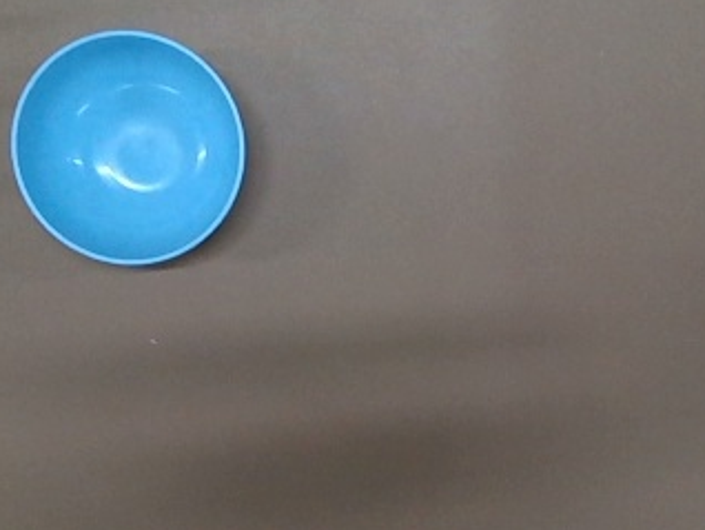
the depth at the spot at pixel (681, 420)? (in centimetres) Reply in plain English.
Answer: It's roughly 58.2 cm from the lens.
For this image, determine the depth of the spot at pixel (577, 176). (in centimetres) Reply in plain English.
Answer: Approximately 56.0 cm.
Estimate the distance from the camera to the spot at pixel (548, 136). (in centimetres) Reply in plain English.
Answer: It's about 55.6 cm away.
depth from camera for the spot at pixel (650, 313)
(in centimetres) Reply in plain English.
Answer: Looks like 57.2 cm.
